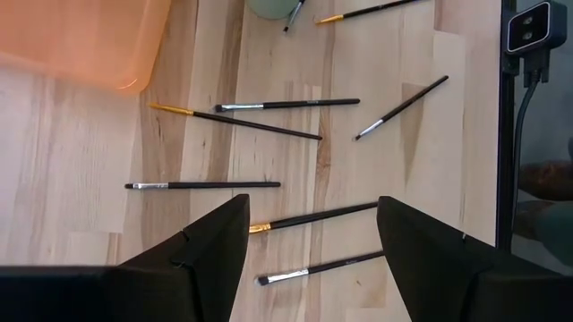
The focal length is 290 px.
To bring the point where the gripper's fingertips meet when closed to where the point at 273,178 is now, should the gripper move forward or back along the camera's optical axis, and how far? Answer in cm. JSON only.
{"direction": "forward", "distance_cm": 18.2}

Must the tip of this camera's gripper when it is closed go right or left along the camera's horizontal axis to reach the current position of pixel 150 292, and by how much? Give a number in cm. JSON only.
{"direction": "left", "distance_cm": 3.1}

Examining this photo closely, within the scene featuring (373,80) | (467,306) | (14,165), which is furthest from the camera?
(373,80)

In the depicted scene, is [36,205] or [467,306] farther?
[36,205]

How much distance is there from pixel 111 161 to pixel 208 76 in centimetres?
11.9

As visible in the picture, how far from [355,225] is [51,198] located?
0.286 meters

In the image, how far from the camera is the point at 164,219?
0.268 meters

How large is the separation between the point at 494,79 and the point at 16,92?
504mm

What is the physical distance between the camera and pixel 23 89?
0.824 feet

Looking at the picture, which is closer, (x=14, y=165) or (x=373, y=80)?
(x=14, y=165)

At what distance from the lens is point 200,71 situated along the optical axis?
283 millimetres

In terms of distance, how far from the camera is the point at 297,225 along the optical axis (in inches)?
11.58

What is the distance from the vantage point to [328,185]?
0.994 ft

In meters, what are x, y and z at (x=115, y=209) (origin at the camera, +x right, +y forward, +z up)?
(-0.157, 0.261, -0.042)

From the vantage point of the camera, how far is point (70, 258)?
251 millimetres

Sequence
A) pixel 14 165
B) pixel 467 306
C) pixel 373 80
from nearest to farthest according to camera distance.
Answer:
1. pixel 467 306
2. pixel 14 165
3. pixel 373 80

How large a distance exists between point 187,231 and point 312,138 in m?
0.235

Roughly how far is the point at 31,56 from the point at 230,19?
7.08 inches

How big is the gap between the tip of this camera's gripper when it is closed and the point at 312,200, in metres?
0.191

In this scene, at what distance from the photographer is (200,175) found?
27.8 cm

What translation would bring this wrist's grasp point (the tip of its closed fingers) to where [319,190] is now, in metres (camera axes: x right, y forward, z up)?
(0.022, 0.191, -0.009)

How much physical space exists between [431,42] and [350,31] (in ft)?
0.334

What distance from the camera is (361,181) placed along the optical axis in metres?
0.311

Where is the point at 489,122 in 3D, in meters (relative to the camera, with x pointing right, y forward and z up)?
(0.245, 0.350, 0.051)

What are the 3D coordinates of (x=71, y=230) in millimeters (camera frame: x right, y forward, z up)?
(-191, 252, -59)

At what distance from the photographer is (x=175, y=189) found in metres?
0.272
